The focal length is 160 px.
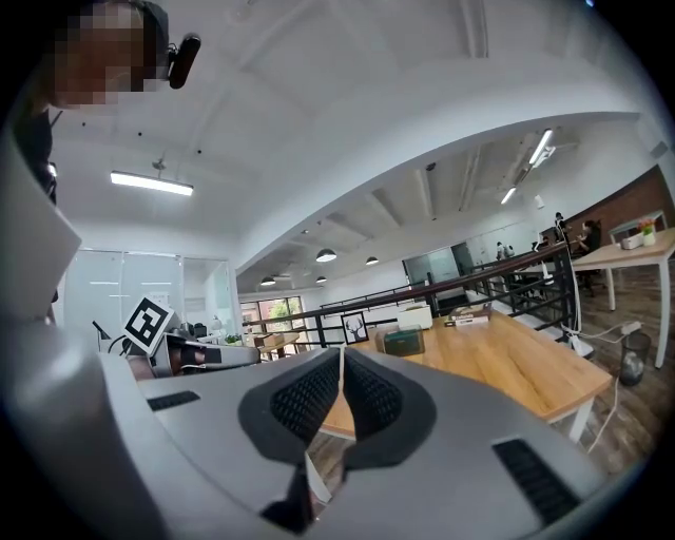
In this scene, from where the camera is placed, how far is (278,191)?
2.453 metres

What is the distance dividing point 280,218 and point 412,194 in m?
4.110

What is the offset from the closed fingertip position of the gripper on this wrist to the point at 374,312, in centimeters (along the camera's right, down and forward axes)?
(153.2, 177.5, 665.9)

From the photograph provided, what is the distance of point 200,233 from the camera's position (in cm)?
269.7

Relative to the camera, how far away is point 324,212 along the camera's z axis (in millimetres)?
1946

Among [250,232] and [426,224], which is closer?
[250,232]

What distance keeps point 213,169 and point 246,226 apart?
1312 mm

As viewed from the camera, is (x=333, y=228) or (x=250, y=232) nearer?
(x=250, y=232)

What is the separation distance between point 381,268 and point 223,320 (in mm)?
6048

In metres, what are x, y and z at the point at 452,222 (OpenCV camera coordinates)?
(4.393, -1.909, 5.316)

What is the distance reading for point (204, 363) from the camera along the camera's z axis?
0.146 m

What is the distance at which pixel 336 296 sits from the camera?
7418 millimetres

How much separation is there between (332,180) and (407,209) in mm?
4406

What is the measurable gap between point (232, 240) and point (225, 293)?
1201 millimetres

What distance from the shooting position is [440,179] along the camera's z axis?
11.963 ft

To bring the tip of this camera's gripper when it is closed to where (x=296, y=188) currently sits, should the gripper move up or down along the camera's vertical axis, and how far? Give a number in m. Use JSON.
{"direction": "up", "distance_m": 1.294}

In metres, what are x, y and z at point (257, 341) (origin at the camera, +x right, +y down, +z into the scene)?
(-0.835, 0.715, 1.443)

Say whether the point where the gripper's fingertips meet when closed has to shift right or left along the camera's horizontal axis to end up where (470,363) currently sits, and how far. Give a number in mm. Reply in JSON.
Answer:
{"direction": "right", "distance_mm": 438}

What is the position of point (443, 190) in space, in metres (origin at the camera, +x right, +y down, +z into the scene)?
(3.200, -2.498, 4.127)

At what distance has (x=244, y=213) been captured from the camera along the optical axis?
3.177 m

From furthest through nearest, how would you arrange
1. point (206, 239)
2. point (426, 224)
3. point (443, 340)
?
point (426, 224) → point (206, 239) → point (443, 340)

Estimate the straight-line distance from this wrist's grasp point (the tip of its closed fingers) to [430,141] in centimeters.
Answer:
189.2

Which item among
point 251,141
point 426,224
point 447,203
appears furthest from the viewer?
point 426,224

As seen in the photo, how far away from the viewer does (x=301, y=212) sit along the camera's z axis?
2.068 metres

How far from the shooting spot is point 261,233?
2669 mm

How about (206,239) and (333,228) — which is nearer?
(206,239)

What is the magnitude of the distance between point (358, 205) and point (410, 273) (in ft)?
12.649
